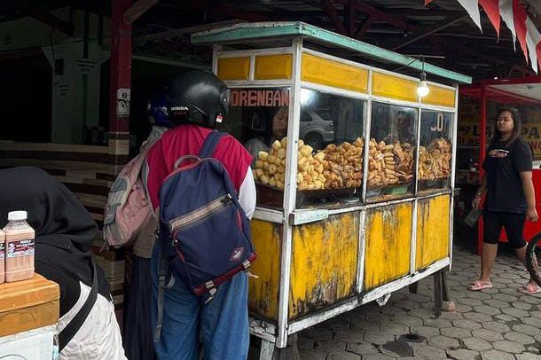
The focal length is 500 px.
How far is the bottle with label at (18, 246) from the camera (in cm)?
129.4
